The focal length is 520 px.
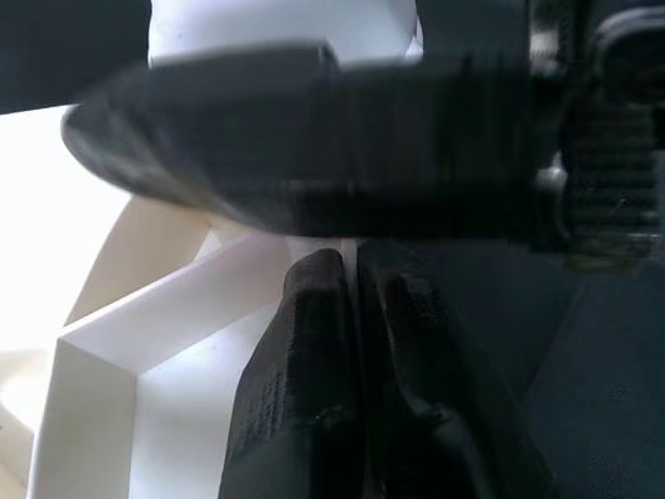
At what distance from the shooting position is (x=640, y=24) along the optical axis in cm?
7.3

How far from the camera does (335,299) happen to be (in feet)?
0.23

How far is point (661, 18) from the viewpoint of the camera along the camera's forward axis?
0.07 metres

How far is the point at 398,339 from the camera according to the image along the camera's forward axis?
0.07 metres

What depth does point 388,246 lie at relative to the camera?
83mm

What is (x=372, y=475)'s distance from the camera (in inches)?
3.04

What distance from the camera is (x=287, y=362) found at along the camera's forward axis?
2.45 inches

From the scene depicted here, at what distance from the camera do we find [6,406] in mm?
211

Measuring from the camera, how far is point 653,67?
85mm
